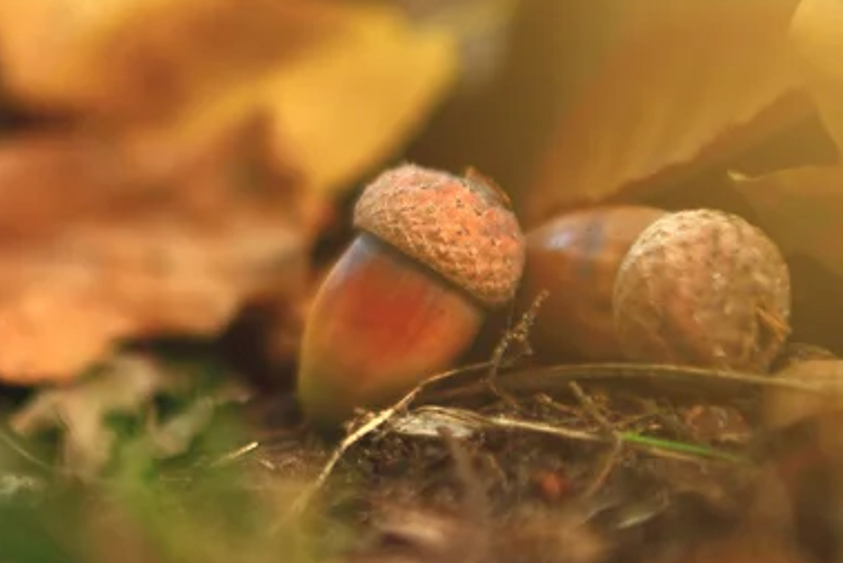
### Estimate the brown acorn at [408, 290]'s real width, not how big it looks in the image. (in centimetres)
1.3 cm

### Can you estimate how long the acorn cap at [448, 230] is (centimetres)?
1.5 cm

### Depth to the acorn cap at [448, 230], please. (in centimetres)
18.8 cm

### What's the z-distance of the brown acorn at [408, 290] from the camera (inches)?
7.5 in

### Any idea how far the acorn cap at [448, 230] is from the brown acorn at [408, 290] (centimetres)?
0.7 cm

